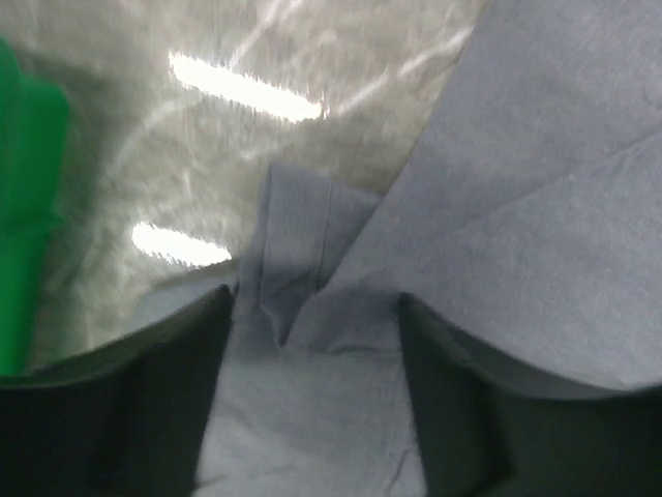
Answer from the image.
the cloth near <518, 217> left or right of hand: right
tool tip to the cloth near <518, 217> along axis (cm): 4.7
